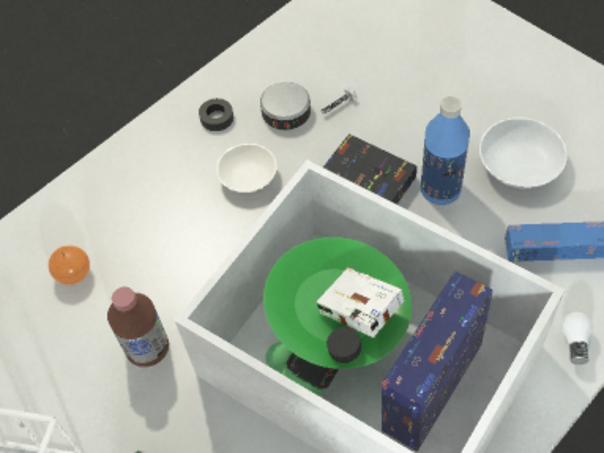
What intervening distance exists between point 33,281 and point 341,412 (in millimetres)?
575

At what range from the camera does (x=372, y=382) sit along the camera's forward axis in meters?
1.245

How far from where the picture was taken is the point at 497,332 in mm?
1275

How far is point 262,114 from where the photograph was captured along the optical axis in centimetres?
151.0

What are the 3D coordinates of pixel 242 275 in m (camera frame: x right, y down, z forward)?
(-0.081, 0.067, 1.219)

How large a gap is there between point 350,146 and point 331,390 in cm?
41.5

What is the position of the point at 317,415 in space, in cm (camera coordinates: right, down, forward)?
(2.0, 23.2, 108.4)

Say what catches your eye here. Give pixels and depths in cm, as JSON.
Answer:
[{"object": "box", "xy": [577, 240], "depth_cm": 131.0}, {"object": "bowl", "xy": [246, 168], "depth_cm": 146.5}]

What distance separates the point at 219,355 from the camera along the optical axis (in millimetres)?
1132

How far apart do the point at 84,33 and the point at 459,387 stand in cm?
192.0

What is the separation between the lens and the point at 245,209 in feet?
4.677

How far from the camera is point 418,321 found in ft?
4.243

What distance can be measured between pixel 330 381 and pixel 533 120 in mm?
572

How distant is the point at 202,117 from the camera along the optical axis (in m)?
1.510

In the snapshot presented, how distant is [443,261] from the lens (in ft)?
4.009
